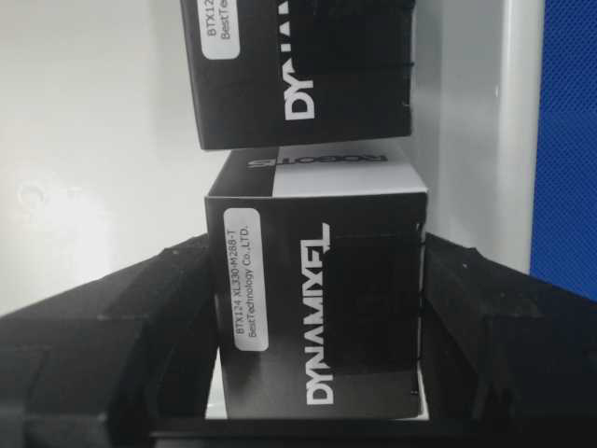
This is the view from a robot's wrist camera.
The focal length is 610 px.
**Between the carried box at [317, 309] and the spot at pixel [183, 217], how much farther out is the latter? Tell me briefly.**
Estimated 6.9 centimeters.

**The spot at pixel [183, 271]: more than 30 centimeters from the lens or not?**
no

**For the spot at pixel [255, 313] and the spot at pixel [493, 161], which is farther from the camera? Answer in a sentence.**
The farther one is the spot at pixel [493, 161].

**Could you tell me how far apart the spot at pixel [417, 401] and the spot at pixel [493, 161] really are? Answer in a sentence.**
I'd say 6.5 centimeters.

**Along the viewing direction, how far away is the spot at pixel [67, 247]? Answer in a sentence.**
It's roughly 20.3 centimeters from the lens.

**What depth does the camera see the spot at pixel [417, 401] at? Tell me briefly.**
Approximately 14.0 centimeters.

